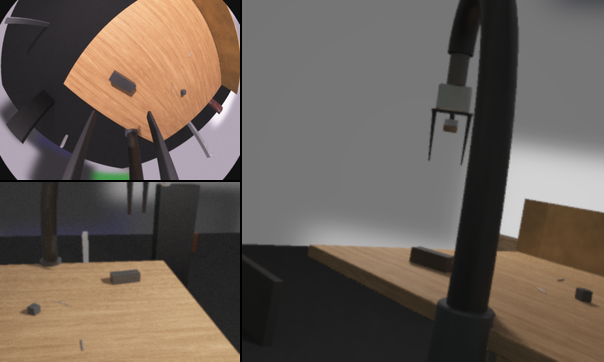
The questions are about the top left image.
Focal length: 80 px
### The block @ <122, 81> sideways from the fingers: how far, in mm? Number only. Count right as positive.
2

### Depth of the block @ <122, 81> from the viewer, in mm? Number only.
325

